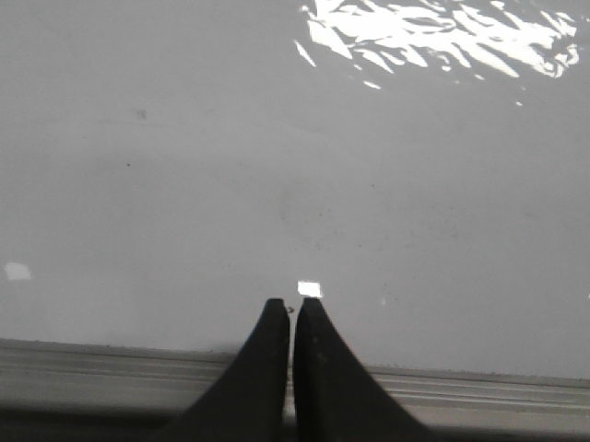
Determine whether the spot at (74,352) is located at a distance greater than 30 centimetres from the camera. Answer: no
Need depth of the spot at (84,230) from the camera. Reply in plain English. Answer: The camera is separated from the spot at (84,230) by 15.7 centimetres.
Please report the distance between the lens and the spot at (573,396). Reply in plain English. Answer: Looking through the camera, the spot at (573,396) is about 15.9 centimetres away.
